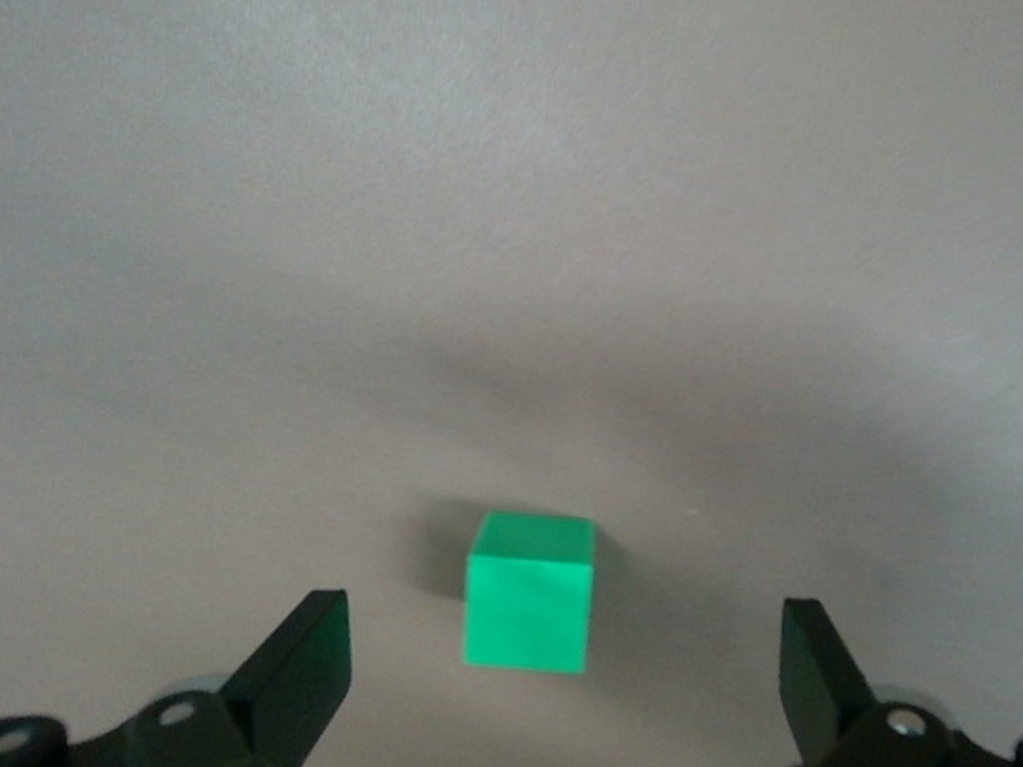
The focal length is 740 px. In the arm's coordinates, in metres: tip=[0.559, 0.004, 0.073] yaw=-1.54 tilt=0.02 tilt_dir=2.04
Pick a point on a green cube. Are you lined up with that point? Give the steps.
Green cube: pixel (533, 561)
Going straight down, the gripper lands at: (576, 583)
Error right in the picture ≈ -0.012 m
Error up in the picture ≈ 0.006 m
Picture right, in the arm's axes = (cos(yaw), sin(yaw)) = (cos(-1.54), sin(-1.54)) = (0.031, -1.000)
Picture up, in the arm's axes = (-sin(yaw), cos(yaw)) = (1.000, 0.031)
Move = error right × picture right + error up × picture up = -0.012 × (0.031, -1.000) + 0.006 × (1.000, 0.031) = (0.006, 0.012) m
Target = tip + move = (0.559, 0.004) + (0.006, 0.012) = (0.565, 0.016) m
Length of the move = √(0.006² + 0.012²) = 0.013 m
Lined up (within 0.02 m)? 0.013 < 0.02, so yes
